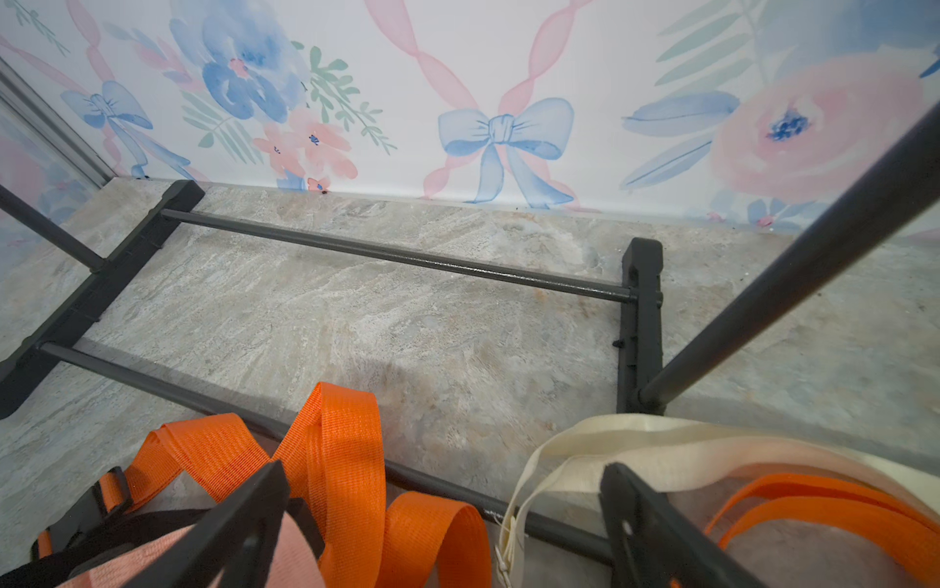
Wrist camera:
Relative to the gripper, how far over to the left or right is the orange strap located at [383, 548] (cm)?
For the orange strap located at [383, 548]: 3.7 centimeters left.

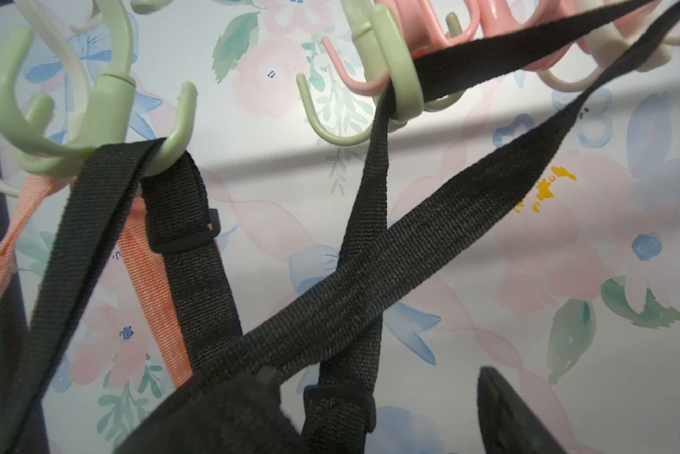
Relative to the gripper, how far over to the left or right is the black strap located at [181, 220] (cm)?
For the black strap located at [181, 220]: 8.6 centimeters left.

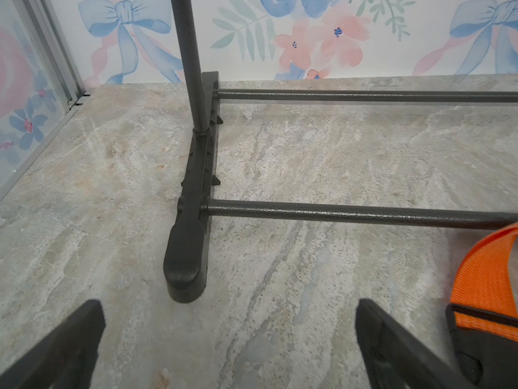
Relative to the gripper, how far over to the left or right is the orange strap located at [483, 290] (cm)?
For the orange strap located at [483, 290]: 16.7 centimeters right.

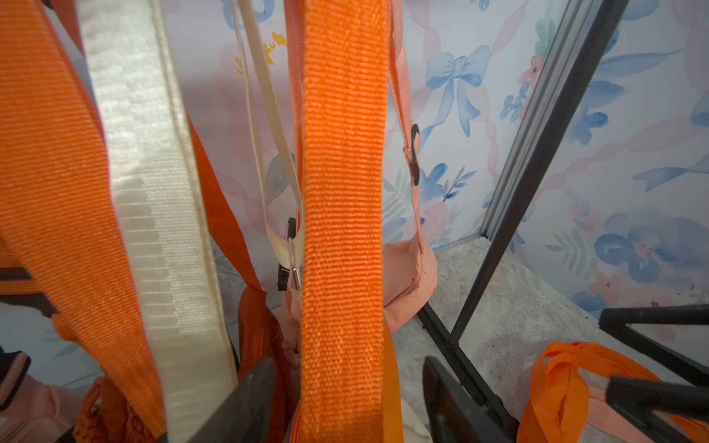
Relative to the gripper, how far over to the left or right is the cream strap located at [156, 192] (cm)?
For the cream strap located at [156, 192]: 7.1 centimeters left.

